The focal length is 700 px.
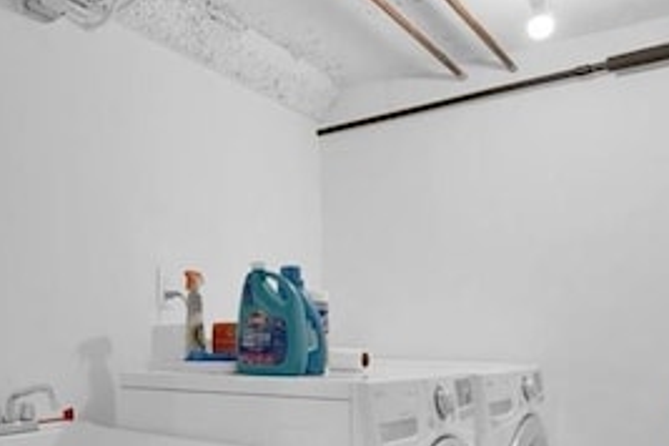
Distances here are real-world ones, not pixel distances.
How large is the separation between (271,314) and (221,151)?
110cm

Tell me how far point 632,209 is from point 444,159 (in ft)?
2.28

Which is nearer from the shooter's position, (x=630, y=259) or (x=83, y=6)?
(x=83, y=6)

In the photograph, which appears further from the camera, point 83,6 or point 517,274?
point 517,274

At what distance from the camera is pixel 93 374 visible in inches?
76.2

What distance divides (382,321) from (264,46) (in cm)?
124

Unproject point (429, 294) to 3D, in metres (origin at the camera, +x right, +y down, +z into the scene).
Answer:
(0.36, 0.31, 3.03)

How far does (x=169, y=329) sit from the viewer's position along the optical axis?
6.42 ft

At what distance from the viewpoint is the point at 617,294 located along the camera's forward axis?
109 inches

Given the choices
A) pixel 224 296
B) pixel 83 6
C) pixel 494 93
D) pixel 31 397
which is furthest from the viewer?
pixel 494 93

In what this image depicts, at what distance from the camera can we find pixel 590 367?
2.76 m

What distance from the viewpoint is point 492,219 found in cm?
298

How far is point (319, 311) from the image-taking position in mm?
1892

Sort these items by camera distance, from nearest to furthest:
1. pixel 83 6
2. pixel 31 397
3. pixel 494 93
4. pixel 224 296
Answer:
pixel 31 397 < pixel 83 6 < pixel 224 296 < pixel 494 93

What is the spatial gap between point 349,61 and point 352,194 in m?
0.56

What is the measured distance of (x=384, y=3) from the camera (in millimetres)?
2379

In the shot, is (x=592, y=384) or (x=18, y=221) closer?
(x=18, y=221)

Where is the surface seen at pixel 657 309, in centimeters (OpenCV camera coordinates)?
(106, 32, 271)

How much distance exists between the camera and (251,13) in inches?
104

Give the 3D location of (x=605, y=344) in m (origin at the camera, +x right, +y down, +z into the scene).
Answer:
(0.92, 0.45, 2.75)

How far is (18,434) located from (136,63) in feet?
4.08

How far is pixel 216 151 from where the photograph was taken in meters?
2.61

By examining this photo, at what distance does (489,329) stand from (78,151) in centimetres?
175
